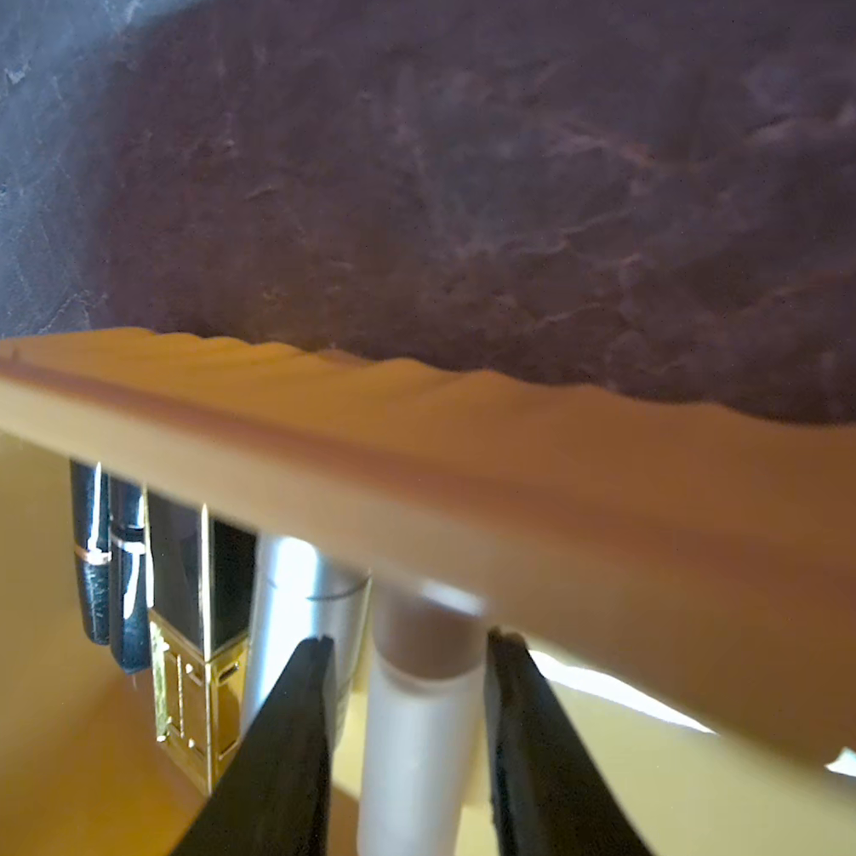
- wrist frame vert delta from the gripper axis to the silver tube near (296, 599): Up 0.2 centimeters.
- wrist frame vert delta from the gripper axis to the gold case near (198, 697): Down 3.6 centimeters.
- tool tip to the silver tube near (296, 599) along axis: 1.2 centimeters.
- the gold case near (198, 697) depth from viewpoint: 13.0 centimeters.
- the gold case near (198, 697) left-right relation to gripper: Left.
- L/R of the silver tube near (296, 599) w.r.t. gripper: Left.
